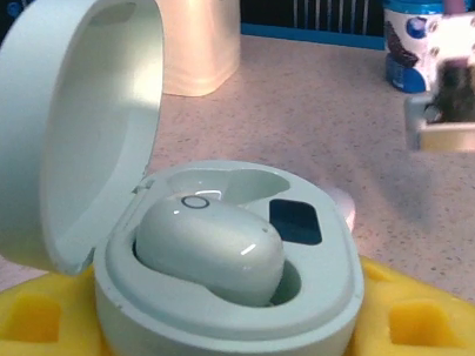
* **the charging case depth value (cm):** 7.6
* **the seated earbud width across (cm):** 1.2
* **the seated earbud real-world length (cm):** 2.1
